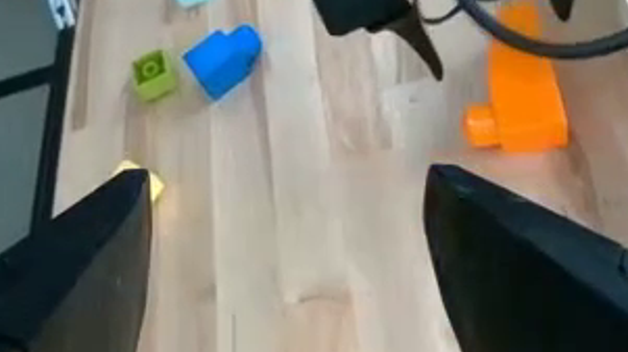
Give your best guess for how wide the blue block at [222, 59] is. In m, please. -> The width across the blue block at [222, 59] works out to 0.059 m.
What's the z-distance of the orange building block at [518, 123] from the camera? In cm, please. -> The range from the camera to the orange building block at [518, 123] is 40.0 cm.
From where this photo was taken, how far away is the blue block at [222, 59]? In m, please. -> In camera coordinates, the blue block at [222, 59] has a depth of 0.523 m.
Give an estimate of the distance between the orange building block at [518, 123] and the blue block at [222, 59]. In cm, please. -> In the real scene, the orange building block at [518, 123] and the blue block at [222, 59] are separated by 22.0 cm, point to point.
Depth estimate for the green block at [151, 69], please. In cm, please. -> In this image, the depth of the green block at [151, 69] is roughly 56.2 cm.
